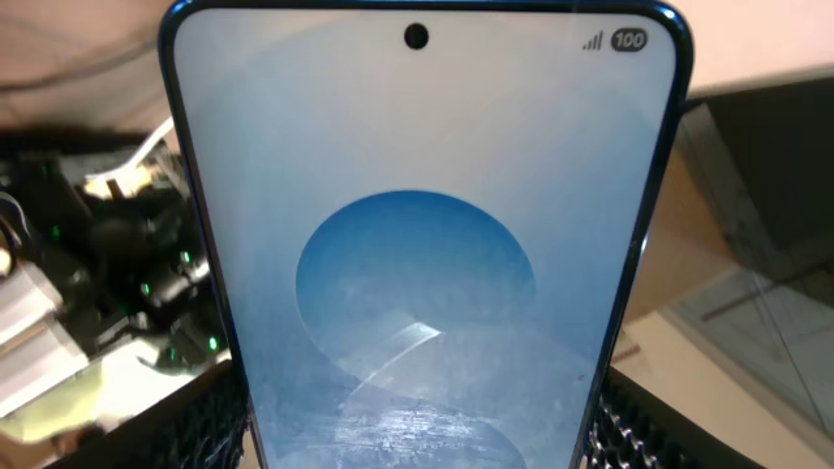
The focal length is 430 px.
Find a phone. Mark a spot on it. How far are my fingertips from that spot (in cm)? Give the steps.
Where the fingertips would meet: pixel (415, 384), depth ≈ 9.5 cm
Phone: pixel (426, 138), depth ≈ 6.8 cm
Ahead = object depth − fingertip depth = 6.8 − 9.5 = -2.7 cm
Right of the fingertips ≈ 0.2 cm
Down from the fingertips ≈ -4.9 cm
Total distance = √(ahead² + right² + down²) = √((-2.7)² + 0.2² + (-4.9)²) = 5.6 cm
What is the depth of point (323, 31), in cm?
6.2
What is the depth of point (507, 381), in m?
0.09
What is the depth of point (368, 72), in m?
0.06
